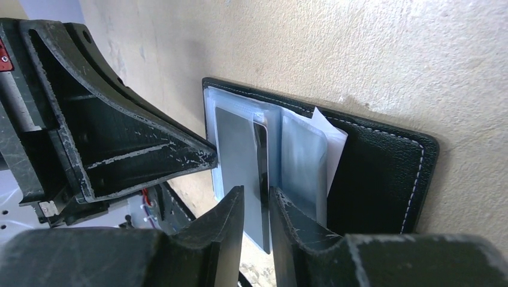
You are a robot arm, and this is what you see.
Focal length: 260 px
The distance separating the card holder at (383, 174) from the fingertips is 70 mm.
